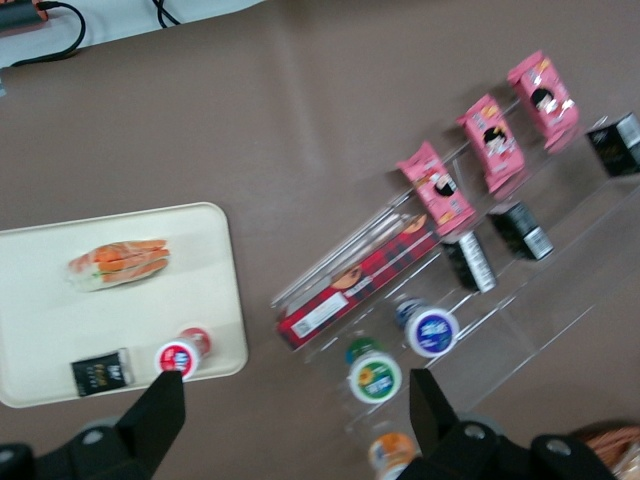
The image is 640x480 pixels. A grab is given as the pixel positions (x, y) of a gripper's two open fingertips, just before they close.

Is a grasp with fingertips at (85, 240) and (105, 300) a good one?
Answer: Yes

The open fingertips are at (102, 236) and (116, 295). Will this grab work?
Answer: Yes

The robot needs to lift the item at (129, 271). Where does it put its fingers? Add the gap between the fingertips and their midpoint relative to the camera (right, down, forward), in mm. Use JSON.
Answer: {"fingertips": [[95, 239], [109, 295]], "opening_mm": 77, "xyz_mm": [-297, 37, 512]}

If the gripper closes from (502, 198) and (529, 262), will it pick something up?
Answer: Yes

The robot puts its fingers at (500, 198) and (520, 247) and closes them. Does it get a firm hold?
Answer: No

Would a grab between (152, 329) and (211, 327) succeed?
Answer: No

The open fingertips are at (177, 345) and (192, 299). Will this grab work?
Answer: No

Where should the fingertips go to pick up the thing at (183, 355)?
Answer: [[156, 338], [212, 364]]

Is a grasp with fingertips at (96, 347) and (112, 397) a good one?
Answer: Yes

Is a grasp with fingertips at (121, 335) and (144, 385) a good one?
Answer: No

